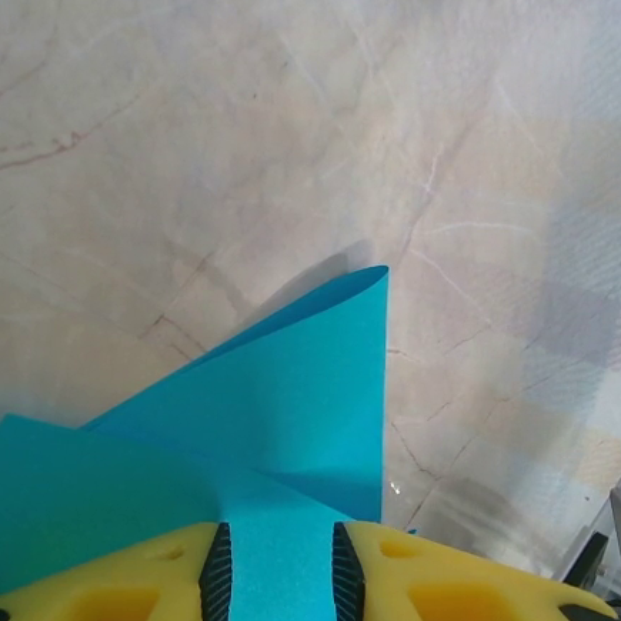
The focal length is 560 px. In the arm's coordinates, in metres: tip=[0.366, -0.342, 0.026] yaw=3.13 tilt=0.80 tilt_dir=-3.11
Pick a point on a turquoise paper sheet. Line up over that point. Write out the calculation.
Turquoise paper sheet: at (284, 403)
Spot straight below the gripper: (252, 530)
Gap right in the picture ≈ 0.008 m
Gap up in the picture ≈ 0.023 m
Picture right, in the arm's axes = (cos(yaw), sin(yaw)) = (cos(3.13), sin(3.13)) = (-1.000, 0.012)
Picture up, in the arm's axes = (-sin(yaw), cos(yaw)) = (-0.012, -1.000)
Move = gap right * picture right + gap up * picture up = 0.008 * (-1.000, 0.012) + 0.023 * (-0.012, -1.000) = (-0.008, -0.023) m
New position = tip + move = (0.366, -0.342) + (-0.008, -0.023) = (0.358, -0.365) m
Length of the move = sqrt((-0.008)^2 + (-0.023)^2) = 0.024 m
Already lined up (within 0.02 m)? 0.024 >= 0.02, so no
